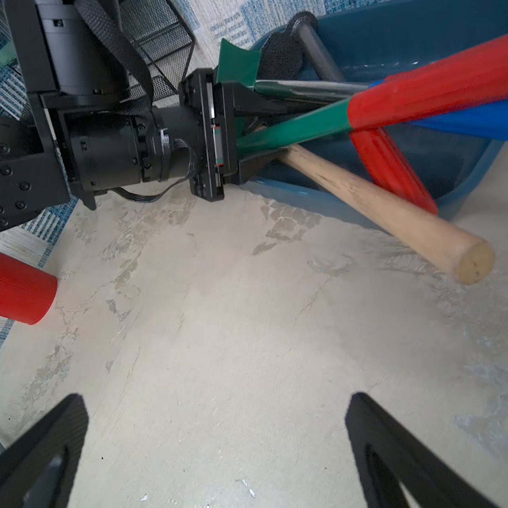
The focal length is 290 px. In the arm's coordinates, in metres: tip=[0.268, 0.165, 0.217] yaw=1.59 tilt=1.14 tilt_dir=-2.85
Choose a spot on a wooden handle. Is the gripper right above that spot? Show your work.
Wooden handle: pixel (450, 247)
Spot straight below the gripper: (343, 445)
Offset right in the picture ≈ 0.096 m
Offset up in the picture ≈ 0.074 m
Picture right, in the arm's axes = (cos(yaw), sin(yaw)) = (cos(1.59), sin(1.59)) = (-0.019, 1.000)
Picture up, in the arm's axes = (-sin(yaw), cos(yaw)) = (-1.000, -0.019)
Move = offset right * picture right + offset up * picture up = 0.096 * (-0.019, 1.000) + 0.074 * (-1.000, -0.019) = (-0.076, 0.095) m
Target = tip + move = (0.268, 0.165) + (-0.076, 0.095) = (0.192, 0.260) m
Distance to move = sqrt((-0.076)^2 + 0.095^2) = 0.122 m
Lined up (within 0.02 m)? 0.122 >= 0.02, so no
